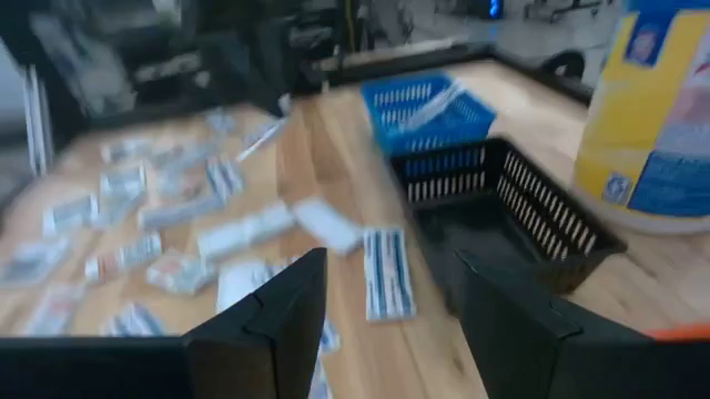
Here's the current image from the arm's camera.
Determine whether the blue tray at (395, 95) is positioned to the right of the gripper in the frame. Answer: yes
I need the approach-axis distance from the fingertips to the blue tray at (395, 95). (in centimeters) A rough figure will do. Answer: 38 cm
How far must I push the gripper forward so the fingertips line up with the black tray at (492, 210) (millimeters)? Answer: 199 mm
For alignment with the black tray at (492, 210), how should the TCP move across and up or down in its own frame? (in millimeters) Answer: right 108 mm and down 63 mm
